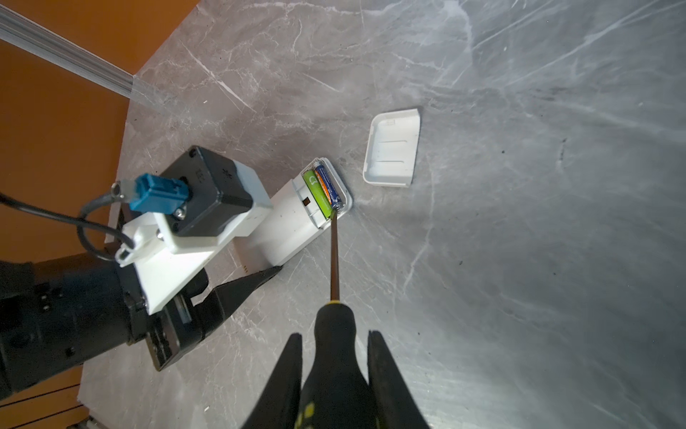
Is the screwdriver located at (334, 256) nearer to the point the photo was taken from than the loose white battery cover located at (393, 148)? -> yes
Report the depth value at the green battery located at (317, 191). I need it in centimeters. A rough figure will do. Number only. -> 21
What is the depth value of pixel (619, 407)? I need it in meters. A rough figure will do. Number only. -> 0.11
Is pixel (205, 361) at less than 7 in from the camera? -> no
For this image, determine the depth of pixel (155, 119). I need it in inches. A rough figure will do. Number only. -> 20
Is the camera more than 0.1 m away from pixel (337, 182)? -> yes
